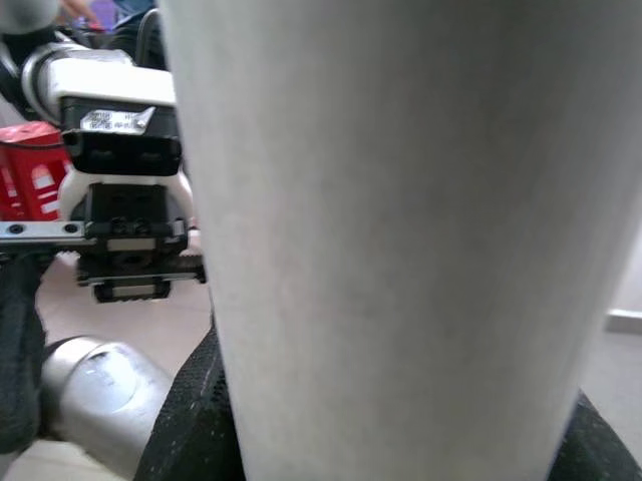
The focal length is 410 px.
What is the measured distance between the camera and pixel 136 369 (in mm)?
311

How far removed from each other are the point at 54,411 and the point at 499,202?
340 mm

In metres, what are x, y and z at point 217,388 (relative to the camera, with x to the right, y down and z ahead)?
(-0.017, 0.025, 0.066)

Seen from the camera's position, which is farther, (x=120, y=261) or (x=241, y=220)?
(x=120, y=261)

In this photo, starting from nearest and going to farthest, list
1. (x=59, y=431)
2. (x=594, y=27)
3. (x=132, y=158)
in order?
(x=594, y=27)
(x=132, y=158)
(x=59, y=431)

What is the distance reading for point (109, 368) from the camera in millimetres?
305

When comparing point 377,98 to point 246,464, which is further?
point 246,464

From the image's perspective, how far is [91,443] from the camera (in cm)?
28.2

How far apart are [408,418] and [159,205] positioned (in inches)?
5.79

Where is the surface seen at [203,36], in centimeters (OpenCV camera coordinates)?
(-1.3, -2.2, 4.5)

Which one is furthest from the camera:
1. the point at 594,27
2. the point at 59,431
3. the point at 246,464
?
the point at 59,431

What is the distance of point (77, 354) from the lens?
30.7 cm

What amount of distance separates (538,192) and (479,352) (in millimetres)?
22

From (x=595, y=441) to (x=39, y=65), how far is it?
12.86 inches

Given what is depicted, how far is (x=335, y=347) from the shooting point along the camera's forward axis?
0.054 metres

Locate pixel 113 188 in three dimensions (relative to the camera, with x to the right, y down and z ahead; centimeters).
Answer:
(-8.4, -1.9, 16.3)

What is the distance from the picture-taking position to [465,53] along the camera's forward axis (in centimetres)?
4.0

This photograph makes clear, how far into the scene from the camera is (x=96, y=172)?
0.514 feet

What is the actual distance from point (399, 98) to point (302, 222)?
0.018 metres

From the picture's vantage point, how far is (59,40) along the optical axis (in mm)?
278

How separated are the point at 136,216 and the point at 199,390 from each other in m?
0.124

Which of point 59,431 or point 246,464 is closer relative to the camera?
point 246,464

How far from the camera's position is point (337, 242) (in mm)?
49
